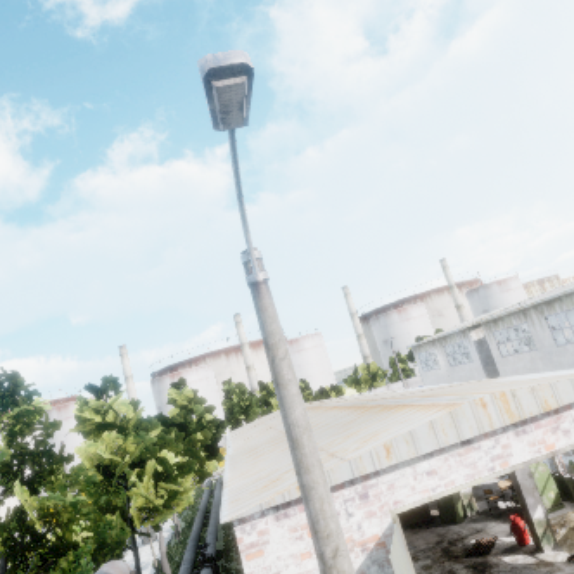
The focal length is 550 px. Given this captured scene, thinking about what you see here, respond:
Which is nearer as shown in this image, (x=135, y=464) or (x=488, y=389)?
(x=488, y=389)

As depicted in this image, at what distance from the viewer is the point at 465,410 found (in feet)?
43.9

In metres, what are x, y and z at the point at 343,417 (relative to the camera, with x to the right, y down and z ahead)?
(2.29, 5.10, 22.79)

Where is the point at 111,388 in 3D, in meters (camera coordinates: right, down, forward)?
(-7.69, 4.31, 25.28)

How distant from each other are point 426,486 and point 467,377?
4166 centimetres

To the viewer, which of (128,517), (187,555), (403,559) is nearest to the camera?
(403,559)

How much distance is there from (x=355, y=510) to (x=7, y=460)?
23.9ft

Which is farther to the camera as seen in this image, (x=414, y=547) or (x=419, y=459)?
(x=414, y=547)

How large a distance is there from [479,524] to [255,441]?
1220cm

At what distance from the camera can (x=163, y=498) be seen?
23700 mm

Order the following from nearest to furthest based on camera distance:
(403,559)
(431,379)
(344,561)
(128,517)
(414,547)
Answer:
1. (344,561)
2. (403,559)
3. (414,547)
4. (128,517)
5. (431,379)

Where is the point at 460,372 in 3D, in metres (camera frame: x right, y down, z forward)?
(16.70, 7.92, 53.55)

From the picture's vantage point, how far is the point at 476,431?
43.6 feet

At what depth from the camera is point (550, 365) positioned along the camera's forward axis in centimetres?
3849

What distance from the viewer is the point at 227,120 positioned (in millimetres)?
5415

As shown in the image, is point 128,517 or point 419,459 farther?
point 128,517

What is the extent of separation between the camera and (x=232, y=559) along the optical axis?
29760 mm

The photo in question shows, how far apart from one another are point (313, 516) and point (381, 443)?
23.4 feet

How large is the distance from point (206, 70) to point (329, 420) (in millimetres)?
20592

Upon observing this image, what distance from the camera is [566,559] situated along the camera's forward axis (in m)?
17.6

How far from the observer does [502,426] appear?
1339cm

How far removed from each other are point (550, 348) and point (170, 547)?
28.2m

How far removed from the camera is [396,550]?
11.3 metres
